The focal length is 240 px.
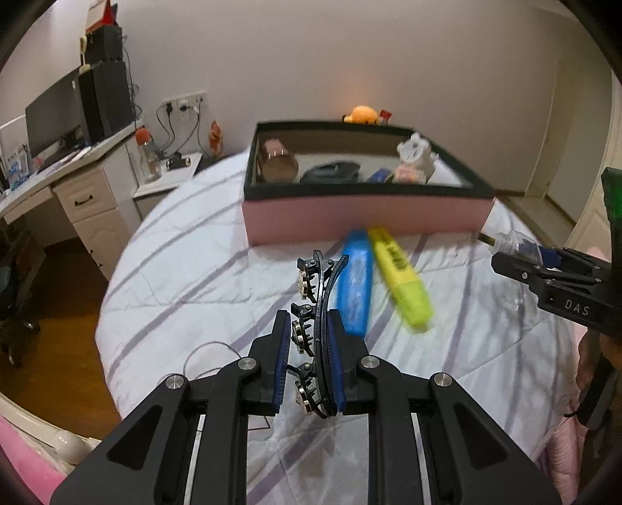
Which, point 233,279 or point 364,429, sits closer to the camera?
point 364,429

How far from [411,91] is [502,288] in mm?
1501

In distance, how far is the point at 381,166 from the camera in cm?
34.6

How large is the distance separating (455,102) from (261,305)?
189.2 centimetres

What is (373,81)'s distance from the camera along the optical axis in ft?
3.49

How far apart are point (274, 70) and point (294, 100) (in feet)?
0.67

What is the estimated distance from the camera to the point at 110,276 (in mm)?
906

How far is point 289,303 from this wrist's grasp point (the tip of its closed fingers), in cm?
3.8

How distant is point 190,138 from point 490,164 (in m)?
2.44

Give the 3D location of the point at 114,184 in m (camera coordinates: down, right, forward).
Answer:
(-0.278, -0.744, 0.681)

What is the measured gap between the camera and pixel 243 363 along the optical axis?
0.246ft

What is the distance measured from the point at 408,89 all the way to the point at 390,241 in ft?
4.85

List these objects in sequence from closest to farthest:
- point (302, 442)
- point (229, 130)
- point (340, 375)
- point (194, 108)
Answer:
1. point (340, 375)
2. point (302, 442)
3. point (194, 108)
4. point (229, 130)

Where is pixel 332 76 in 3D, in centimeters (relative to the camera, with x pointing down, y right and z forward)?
(-96.2, 14.9, 101.9)

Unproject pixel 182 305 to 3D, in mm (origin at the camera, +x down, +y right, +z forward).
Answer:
(37, -92, 160)

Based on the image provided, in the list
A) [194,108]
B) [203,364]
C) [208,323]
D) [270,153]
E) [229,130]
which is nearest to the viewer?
[203,364]

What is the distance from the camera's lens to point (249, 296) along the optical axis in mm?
170

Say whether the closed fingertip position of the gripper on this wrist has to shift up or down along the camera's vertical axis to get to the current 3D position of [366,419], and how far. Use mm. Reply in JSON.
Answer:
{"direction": "down", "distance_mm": 57}

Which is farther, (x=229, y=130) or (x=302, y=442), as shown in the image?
(x=229, y=130)

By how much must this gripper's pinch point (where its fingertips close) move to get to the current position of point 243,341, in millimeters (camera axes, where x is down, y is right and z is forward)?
(20, -40, 14)

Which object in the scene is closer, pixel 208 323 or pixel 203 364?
pixel 203 364

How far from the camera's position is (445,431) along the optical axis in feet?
0.14

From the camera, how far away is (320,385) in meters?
0.09

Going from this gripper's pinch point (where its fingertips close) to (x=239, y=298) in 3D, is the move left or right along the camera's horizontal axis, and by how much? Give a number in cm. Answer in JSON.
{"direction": "left", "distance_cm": 4.8}

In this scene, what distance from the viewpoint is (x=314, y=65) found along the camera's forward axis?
3.142 feet

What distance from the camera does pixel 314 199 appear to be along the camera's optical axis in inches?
7.50

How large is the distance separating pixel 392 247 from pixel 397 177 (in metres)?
0.13
